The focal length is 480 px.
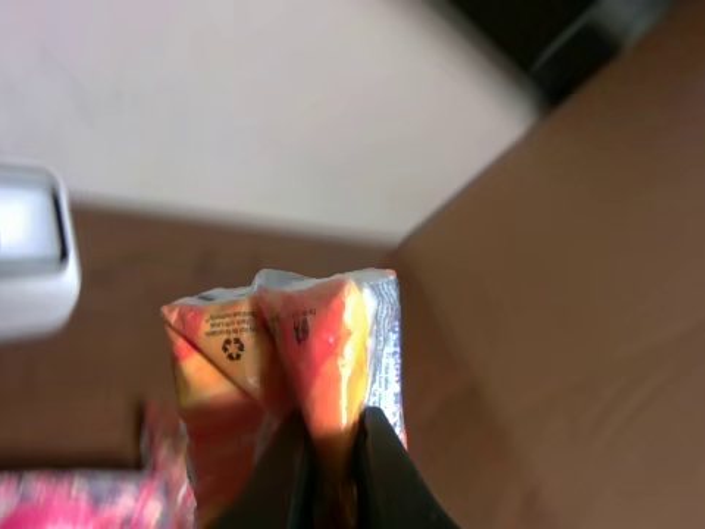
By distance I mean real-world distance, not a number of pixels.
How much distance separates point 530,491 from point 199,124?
81.1 centimetres

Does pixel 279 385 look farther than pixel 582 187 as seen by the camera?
No

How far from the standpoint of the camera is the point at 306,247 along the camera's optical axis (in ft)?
2.68

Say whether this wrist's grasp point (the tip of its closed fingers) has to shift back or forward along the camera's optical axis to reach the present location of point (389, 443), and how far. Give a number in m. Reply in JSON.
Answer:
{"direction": "back", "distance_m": 0.018}

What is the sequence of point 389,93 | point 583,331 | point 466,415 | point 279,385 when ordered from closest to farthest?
point 279,385 < point 389,93 < point 583,331 < point 466,415

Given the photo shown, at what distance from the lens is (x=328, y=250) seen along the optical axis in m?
0.86

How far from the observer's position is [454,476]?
29.14 inches

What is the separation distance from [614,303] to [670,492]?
0.29 metres

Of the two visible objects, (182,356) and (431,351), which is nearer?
(182,356)

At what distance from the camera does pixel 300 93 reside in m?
0.54

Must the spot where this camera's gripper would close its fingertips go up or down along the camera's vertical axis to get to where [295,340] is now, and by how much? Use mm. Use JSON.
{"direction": "up", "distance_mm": 20}

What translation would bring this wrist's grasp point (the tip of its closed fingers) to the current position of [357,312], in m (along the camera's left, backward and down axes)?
(-0.006, 0.005, -0.025)

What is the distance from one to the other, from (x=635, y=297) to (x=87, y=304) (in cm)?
76.6

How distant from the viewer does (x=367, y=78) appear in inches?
22.47

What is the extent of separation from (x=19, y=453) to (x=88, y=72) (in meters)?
0.32

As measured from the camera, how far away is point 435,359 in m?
0.91

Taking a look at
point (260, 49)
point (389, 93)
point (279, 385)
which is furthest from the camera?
point (389, 93)

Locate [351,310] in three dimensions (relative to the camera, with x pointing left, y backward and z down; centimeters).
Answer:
(0.0, -8.9, 0.9)

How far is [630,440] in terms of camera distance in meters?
0.76

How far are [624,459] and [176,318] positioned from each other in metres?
0.86

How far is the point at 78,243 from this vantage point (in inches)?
19.46

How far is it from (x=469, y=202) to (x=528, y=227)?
0.13 meters

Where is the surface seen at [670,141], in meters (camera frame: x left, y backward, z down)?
(-0.480, -0.739, -0.186)

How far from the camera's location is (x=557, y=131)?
2.774ft

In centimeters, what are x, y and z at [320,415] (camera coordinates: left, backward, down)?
(0.6, -8.4, 2.7)

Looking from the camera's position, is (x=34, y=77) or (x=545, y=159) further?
(x=545, y=159)

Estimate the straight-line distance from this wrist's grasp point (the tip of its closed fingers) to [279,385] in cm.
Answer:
1.4
